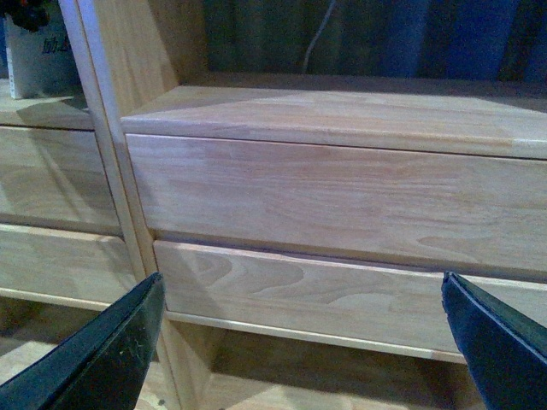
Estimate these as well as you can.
Depth estimate for the white book at pixel column 34, row 60, please. (in cm) Use a full sentence.

Seen from the camera, the white book at pixel column 34, row 60 lies at a depth of 45.6 cm.

Point column 259, row 24 farther than point column 461, row 187 by in cm? Use a full sentence.

The depth gap between point column 461, row 187 and the farther point column 259, row 24 is 32.1 cm.

What's the length of the vector from the white book at pixel column 34, row 60 to the drawer fronts at pixel column 342, row 189 in cm? Use a full sentence.

distance from the white book at pixel column 34, row 60 to the drawer fronts at pixel column 342, row 189 is roughly 44.5 cm

whats closer to the camera point column 231, row 153 or point column 224, row 294
Use a full sentence.

Checking point column 231, row 153 against point column 224, row 294, the one with less depth is point column 231, row 153.

which is nearer, the drawer fronts at pixel column 342, row 189 or point column 4, row 159
Use a full sentence.

Between the drawer fronts at pixel column 342, row 189 and point column 4, row 159, the lens is nearest to the drawer fronts at pixel column 342, row 189.

what depth is point column 15, row 224 at
(in cm) Use a full sentence.

The camera sees point column 15, row 224 at a depth of 51.9 cm.

